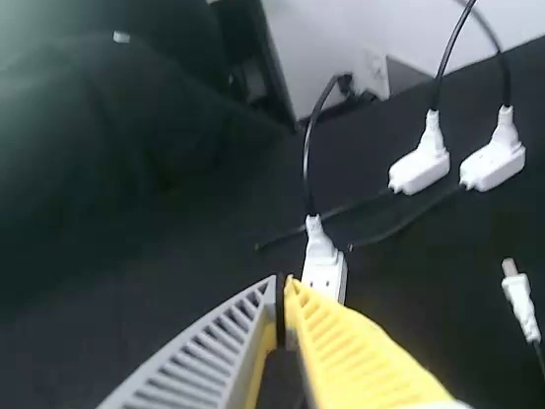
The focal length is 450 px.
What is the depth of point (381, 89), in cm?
129.9
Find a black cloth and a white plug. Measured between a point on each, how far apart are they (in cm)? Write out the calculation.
Black cloth: at (114, 288), depth ≈ 38.7 cm
White plug: at (500, 160), depth ≈ 36.6 cm
Offset across the image ≈ 34.0 cm
Depth offset = 38.7 − 36.6 = 2.1 cm
Straight-line distance = √(offset across the image² + depth offset²) = √(34.0² + 2.1²) = 34.1 cm
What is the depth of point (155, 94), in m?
0.466
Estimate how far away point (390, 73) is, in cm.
122.6
